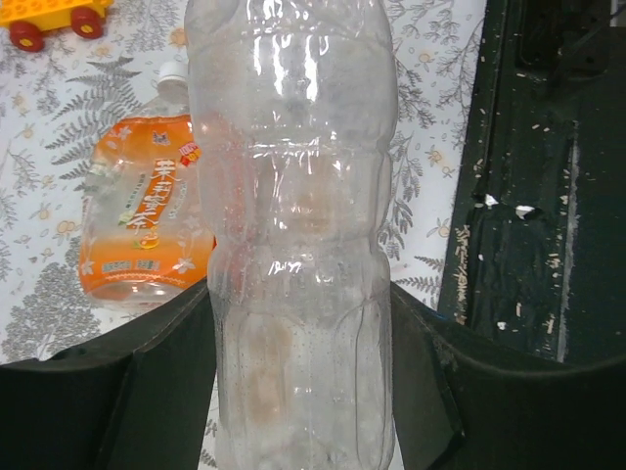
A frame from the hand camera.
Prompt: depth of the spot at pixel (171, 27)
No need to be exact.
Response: 38 centimeters or so.

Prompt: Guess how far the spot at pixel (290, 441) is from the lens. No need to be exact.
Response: I'd estimate 10 centimeters.

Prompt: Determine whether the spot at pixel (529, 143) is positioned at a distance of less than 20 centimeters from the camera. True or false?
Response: false

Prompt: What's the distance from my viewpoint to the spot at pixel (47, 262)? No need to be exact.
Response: Somewhere near 33 centimeters.

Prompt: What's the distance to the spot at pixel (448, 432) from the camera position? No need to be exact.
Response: 8 centimeters.

